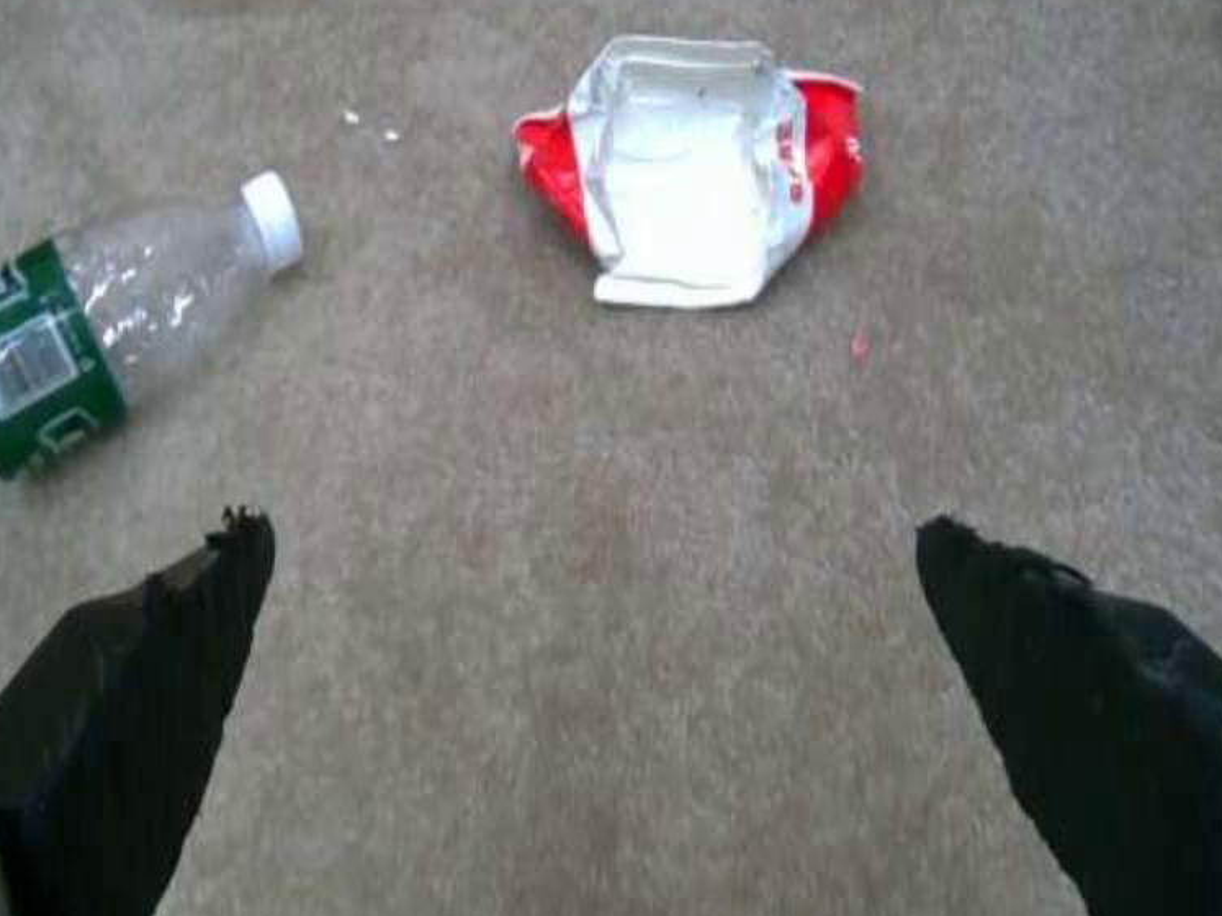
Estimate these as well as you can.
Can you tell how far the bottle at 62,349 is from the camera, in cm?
Around 32.0 centimetres.
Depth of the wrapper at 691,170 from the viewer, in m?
Around 0.347 metres.
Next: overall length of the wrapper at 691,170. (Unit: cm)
Around 14.9 centimetres.
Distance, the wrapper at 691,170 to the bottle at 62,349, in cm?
Around 26.6 centimetres.
